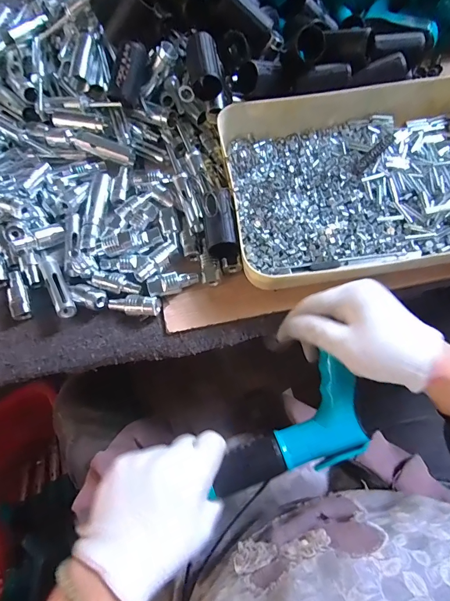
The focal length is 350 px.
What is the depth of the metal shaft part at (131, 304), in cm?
35.8
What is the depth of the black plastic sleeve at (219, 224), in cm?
35.7
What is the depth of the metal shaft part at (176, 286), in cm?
36.2
